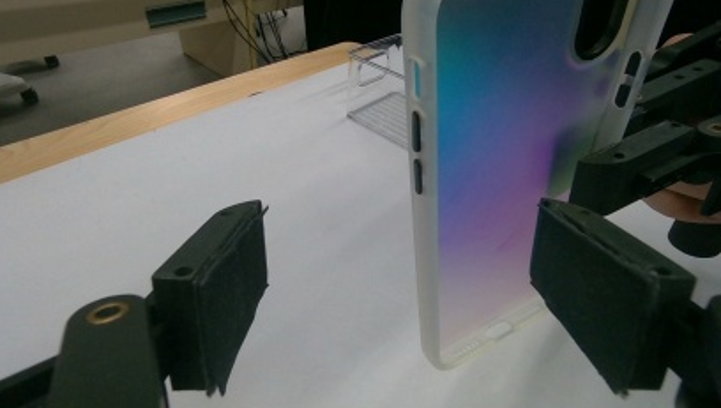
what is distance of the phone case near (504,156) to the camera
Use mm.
Its depth is about 112 mm.

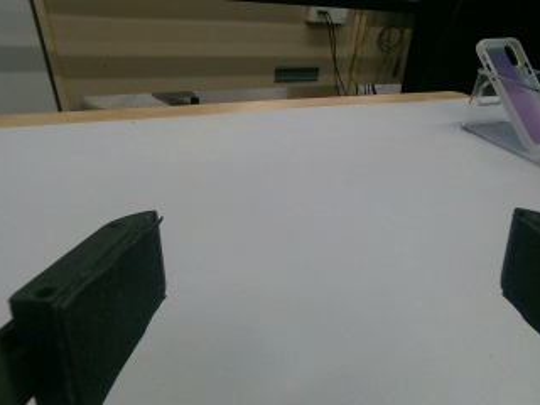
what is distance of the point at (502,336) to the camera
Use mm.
Its depth is about 184 mm.

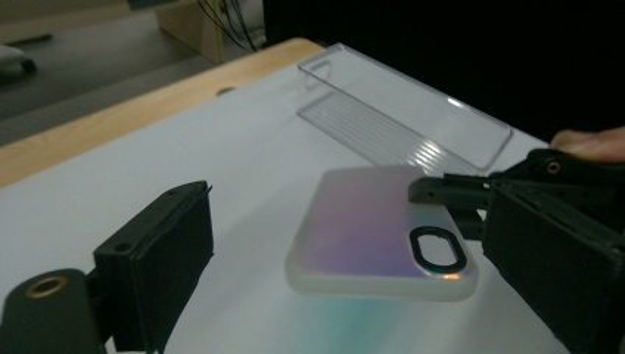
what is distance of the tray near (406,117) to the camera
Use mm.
Its depth is about 483 mm.

